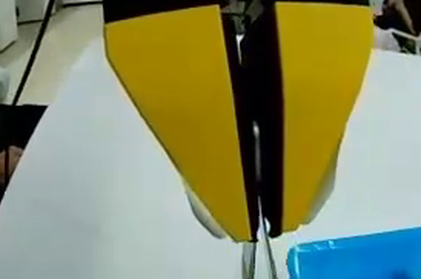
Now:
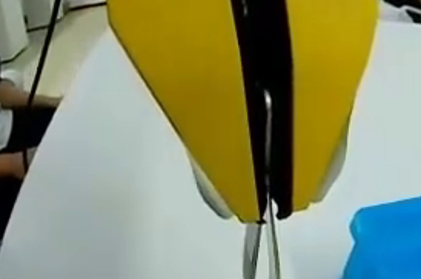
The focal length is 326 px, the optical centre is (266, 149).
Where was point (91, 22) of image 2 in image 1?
[82, 23]
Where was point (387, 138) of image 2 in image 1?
[347, 172]
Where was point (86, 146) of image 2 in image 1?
[67, 161]
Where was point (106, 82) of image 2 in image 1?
[89, 96]
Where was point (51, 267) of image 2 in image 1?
[32, 272]
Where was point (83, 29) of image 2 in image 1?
[74, 30]
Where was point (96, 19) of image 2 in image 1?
[87, 20]
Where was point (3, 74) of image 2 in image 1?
out of view
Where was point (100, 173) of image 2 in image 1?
[79, 189]
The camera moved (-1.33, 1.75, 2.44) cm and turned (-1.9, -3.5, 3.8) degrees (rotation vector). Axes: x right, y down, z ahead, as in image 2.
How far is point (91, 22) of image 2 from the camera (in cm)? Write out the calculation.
Same point in image 1: (82, 23)
Lens distortion: too large to triangulate
Depth ≈ 315.0 cm
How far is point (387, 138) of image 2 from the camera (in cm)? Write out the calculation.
Same point in image 1: (347, 172)
Lens distortion: too large to triangulate
Depth ≈ 30.8 cm
